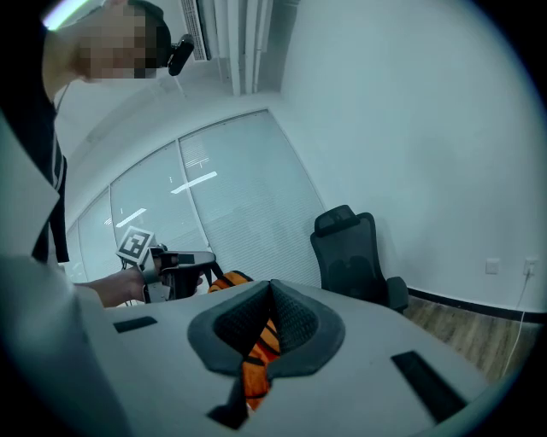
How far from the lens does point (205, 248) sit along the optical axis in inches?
39.76

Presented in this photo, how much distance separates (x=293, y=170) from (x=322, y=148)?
373 millimetres

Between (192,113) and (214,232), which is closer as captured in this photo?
(214,232)

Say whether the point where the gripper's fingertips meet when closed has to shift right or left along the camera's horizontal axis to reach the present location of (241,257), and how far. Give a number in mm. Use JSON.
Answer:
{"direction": "left", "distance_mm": 258}

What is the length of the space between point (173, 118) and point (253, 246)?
6.098ft

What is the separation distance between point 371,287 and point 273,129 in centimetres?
167.2

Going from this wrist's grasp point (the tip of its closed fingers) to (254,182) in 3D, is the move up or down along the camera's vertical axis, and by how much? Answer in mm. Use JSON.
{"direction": "up", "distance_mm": 361}

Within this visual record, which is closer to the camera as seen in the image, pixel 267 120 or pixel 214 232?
pixel 214 232

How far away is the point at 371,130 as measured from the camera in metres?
0.642

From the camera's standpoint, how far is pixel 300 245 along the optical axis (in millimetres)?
1115

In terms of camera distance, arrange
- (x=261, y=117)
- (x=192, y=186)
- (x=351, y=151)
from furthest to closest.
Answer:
(x=261, y=117), (x=192, y=186), (x=351, y=151)

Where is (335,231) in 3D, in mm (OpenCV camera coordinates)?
(490, 125, 952)

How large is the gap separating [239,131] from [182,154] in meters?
0.653

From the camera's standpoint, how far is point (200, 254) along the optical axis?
0.239 metres

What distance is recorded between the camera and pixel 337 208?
0.942 m

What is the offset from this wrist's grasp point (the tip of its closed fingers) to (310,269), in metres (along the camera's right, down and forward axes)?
(0.346, 0.430, 0.983)

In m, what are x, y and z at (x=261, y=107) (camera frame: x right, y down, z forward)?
(-0.144, -1.308, 1.293)

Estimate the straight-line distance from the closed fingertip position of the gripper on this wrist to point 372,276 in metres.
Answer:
0.909

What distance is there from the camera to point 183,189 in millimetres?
1063

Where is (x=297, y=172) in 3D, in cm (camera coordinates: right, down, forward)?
(24.4, -42.5, 122.5)

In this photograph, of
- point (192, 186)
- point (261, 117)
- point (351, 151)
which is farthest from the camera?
point (261, 117)

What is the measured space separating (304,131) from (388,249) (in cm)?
144.3

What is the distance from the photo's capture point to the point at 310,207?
1.184 meters

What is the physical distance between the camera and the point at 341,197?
113.2 cm

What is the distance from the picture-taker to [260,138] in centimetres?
123.8

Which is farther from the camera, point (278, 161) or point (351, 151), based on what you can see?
point (278, 161)

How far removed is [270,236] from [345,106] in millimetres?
1206
